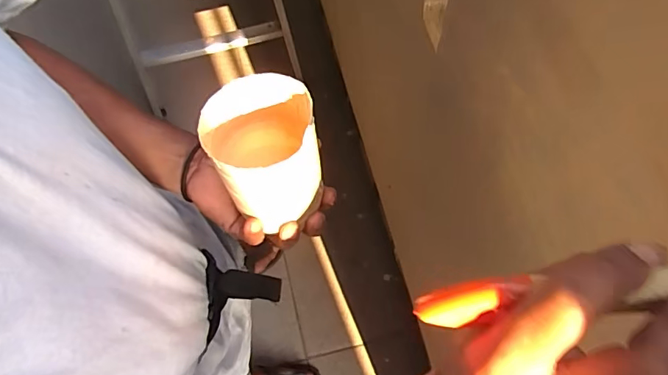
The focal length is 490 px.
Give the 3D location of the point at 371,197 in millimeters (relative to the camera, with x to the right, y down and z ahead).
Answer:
(121, 32, 1551)

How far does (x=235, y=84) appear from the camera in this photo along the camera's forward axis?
37.8 centimetres

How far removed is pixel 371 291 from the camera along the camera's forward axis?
56.48 inches

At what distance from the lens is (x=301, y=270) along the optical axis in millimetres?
1484

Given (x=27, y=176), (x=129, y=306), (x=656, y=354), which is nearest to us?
(x=656, y=354)

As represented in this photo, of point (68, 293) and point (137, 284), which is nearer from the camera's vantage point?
point (68, 293)

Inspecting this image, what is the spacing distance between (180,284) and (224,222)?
0.260 ft

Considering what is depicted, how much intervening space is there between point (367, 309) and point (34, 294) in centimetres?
123.0

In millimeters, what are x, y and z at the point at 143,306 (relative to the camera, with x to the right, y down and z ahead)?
(-137, 85, 349)

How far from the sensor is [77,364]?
0.263m

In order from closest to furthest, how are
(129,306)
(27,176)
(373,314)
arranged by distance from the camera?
(27,176), (129,306), (373,314)

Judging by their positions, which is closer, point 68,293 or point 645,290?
point 645,290

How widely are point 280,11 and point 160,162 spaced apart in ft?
3.755

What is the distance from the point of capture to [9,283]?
23.7 centimetres

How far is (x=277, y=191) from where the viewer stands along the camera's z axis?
0.388 meters

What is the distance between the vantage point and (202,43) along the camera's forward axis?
4.774 ft

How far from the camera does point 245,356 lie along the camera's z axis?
1.985 feet

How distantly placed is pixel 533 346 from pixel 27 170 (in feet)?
0.875

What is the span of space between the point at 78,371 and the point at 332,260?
1260 mm

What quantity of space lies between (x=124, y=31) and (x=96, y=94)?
0.995m

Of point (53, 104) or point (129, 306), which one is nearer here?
point (53, 104)

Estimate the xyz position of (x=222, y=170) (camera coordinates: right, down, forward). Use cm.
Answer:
(-8.4, -1.2, 36.6)

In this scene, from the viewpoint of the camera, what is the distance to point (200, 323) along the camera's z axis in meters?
0.437
